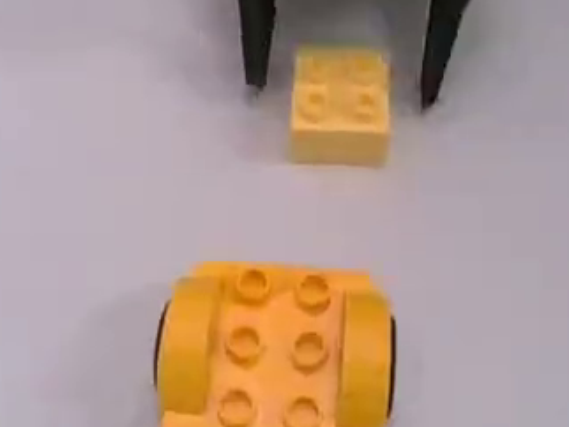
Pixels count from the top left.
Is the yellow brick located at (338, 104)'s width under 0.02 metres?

No.

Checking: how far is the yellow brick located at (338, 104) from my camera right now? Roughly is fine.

0.23 metres.

